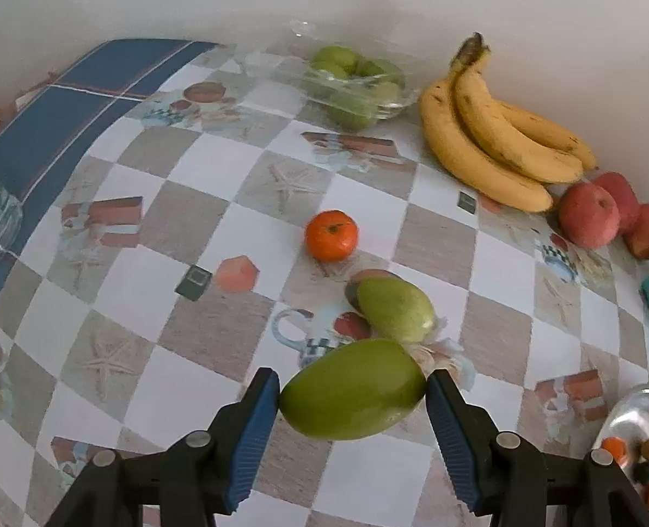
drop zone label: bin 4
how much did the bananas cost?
Can't tell from the photo
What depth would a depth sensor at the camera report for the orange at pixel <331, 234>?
Roughly 22.8 centimeters from the viewpoint.
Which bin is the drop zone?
The drop zone is bin 4.
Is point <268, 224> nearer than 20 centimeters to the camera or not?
Nope
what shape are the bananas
Long and curved
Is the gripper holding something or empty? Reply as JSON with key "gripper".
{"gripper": "holding something"}
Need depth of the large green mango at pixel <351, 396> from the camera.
About 10.1 centimeters from the camera.
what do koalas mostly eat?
Eucalyptus leaves
